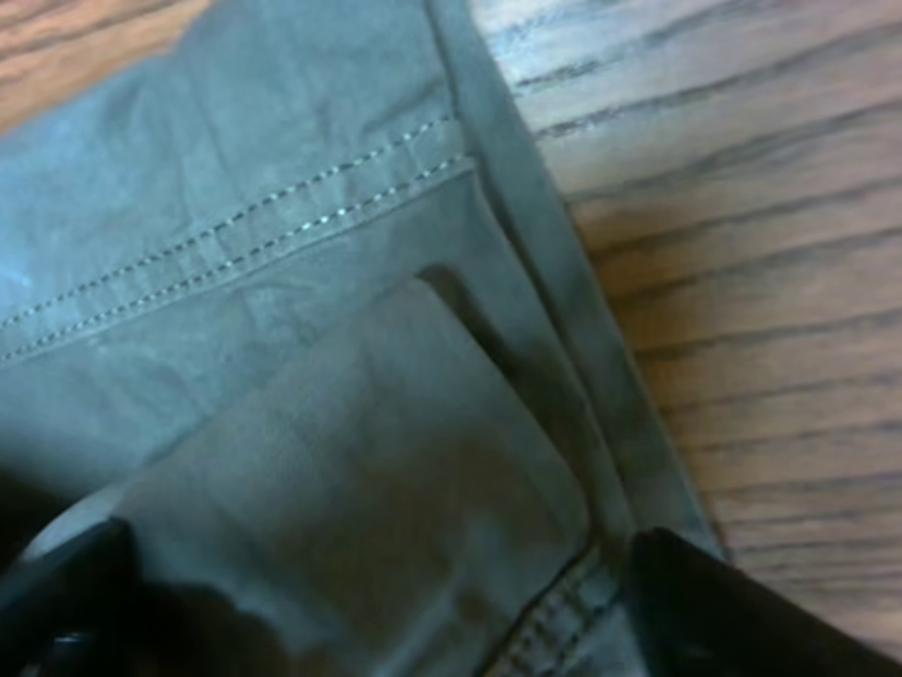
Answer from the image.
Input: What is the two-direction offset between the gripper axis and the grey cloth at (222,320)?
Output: 3.1cm to the left, 2.4cm up
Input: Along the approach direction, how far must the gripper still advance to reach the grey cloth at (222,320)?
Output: 3.8cm
